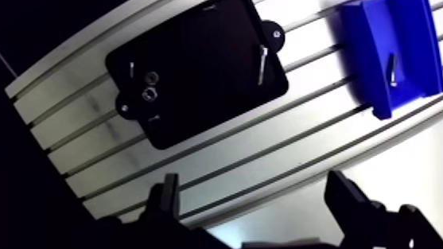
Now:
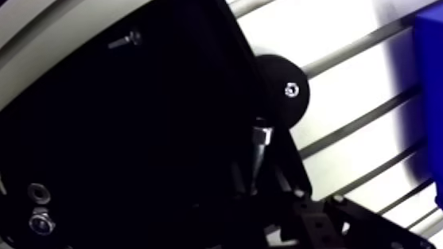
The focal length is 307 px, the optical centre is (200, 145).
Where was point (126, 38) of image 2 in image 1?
[211, 7]
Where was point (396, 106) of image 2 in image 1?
[335, 51]
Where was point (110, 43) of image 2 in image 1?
[203, 8]
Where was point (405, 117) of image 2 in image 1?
[342, 58]
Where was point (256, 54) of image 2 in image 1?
[262, 20]
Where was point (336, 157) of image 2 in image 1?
[303, 74]
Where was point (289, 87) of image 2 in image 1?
[275, 32]
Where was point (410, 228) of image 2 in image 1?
[364, 140]
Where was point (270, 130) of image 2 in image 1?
[266, 49]
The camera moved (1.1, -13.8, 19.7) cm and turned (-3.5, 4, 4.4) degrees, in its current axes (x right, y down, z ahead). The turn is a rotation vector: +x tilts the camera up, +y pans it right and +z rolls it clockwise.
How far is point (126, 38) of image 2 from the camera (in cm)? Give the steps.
In image 1: (211, 7)
Lens distortion: too large to triangulate
Estimated depth ≈ 13.7 cm
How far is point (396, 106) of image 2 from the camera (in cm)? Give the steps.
In image 1: (335, 51)
Lens distortion: too large to triangulate
Estimated depth ≈ 18.0 cm
